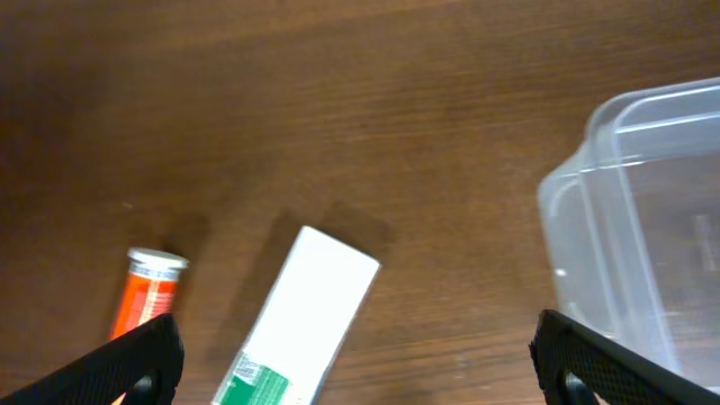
The lateral correction needed for the container seen at 628,197 is to the right.
The depth of the container seen at 628,197 is 23.5 centimetres.
